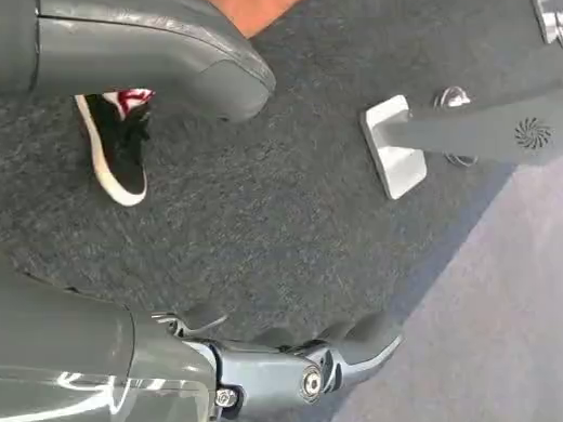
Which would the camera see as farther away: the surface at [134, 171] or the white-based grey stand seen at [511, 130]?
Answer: In terms of distance to the camera, between the surface at [134, 171] and the white-based grey stand seen at [511, 130] the larger belongs to the white-based grey stand seen at [511, 130].
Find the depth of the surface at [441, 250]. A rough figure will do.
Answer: The camera's distance to the surface at [441, 250] comes out to 1.9 metres.
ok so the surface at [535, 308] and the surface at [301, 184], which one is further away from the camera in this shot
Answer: Between the surface at [301, 184] and the surface at [535, 308], the one that lies farther from the camera is the surface at [535, 308].
